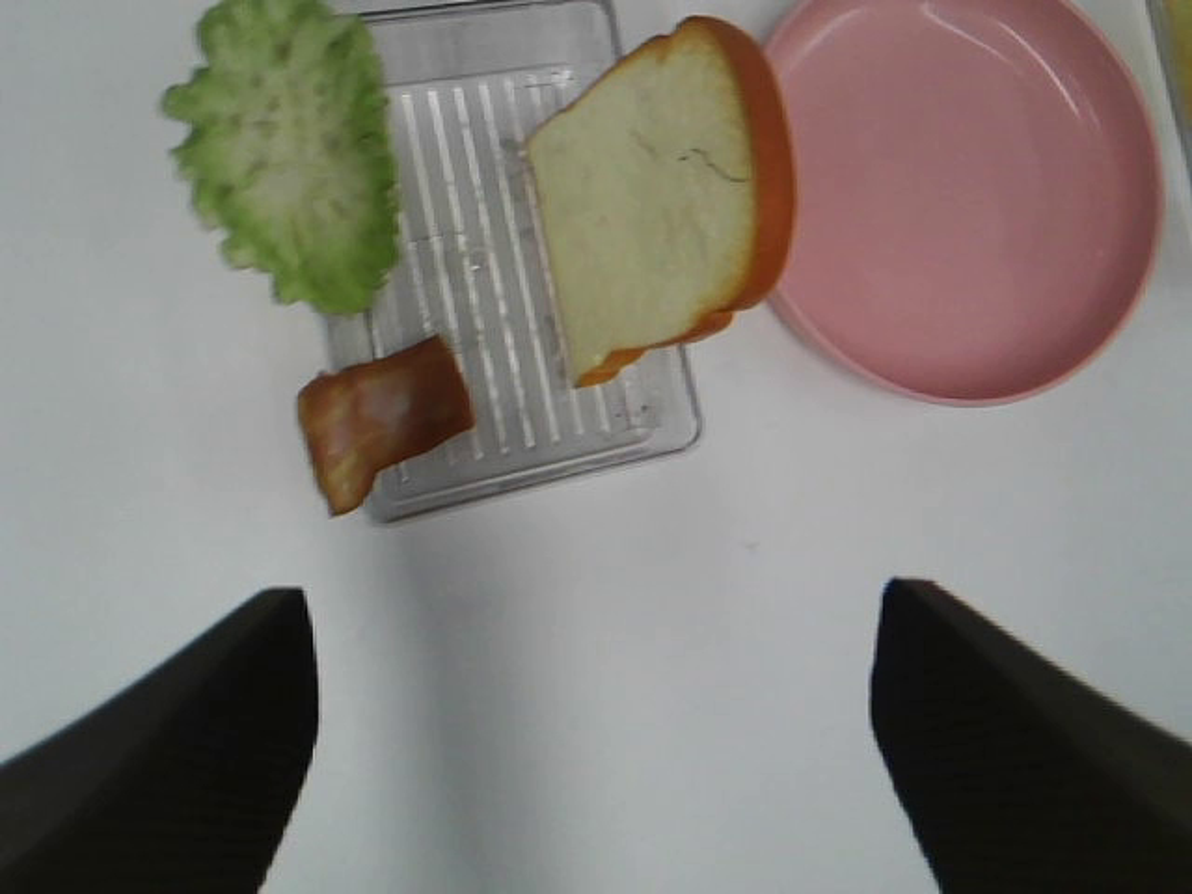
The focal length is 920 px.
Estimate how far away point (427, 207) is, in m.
0.39
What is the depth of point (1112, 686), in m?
0.43
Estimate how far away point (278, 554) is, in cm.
36.4
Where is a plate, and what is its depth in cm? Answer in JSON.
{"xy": [975, 138], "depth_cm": 44.3}
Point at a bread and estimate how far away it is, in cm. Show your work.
Position in the image: (663, 172)
Edge pixels: (639, 49), (696, 338)
Size in the image = sqrt((696 - 639)^2 + (338 - 49)^2) = 295 px
True size ≈ 10.2 cm
Distance from the camera = focal length * true size / size in the image = 920 * 10.2 / 295 = 31.8 cm
